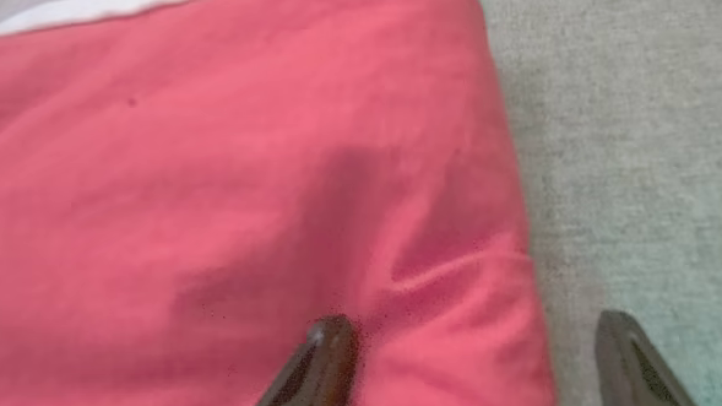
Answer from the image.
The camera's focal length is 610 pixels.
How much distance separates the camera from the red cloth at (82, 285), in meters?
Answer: 0.11
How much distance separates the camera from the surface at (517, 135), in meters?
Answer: 0.13
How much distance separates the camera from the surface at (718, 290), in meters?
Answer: 0.09
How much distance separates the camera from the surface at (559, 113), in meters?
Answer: 0.13
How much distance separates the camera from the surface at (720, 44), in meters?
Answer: 0.13
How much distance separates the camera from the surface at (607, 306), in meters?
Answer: 0.10
